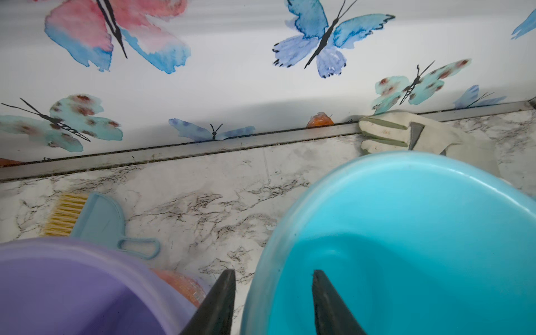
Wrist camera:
| L/R of the beige glove at x=406, y=133 w.r.t. gripper | right |
| forward gap from the gripper tips along the gripper's pointing direction to the beige glove at x=406, y=133 (millimeters) | 280 |
